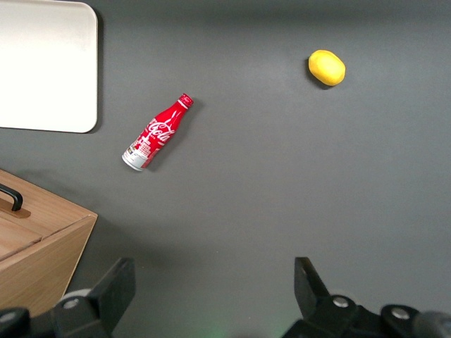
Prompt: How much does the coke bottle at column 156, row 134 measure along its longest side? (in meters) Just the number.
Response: 0.189

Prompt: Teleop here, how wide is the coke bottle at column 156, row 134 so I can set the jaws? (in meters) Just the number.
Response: 0.050

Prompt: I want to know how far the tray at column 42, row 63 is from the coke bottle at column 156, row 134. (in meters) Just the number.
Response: 0.306

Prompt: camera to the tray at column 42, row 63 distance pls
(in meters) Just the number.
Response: 0.580

